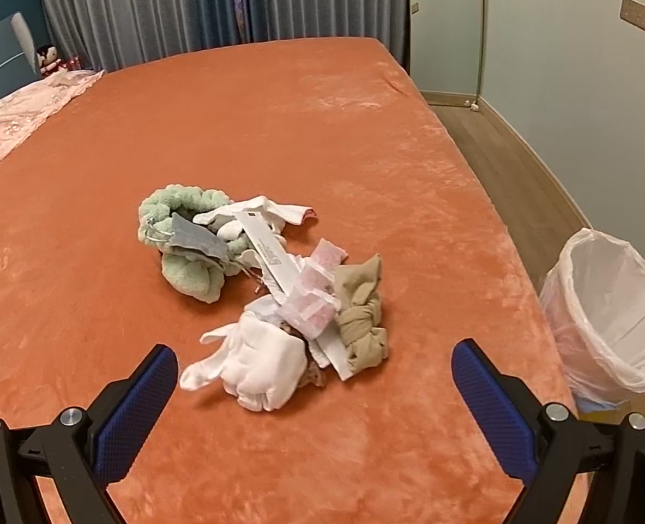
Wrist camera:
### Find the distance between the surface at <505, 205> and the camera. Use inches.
48.6 in

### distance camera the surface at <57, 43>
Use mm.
1379 mm

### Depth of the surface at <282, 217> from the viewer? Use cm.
42.7 cm

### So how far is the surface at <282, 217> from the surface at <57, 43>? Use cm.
246.7 cm

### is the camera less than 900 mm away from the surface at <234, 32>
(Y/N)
N

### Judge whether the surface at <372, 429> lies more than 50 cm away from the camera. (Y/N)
N

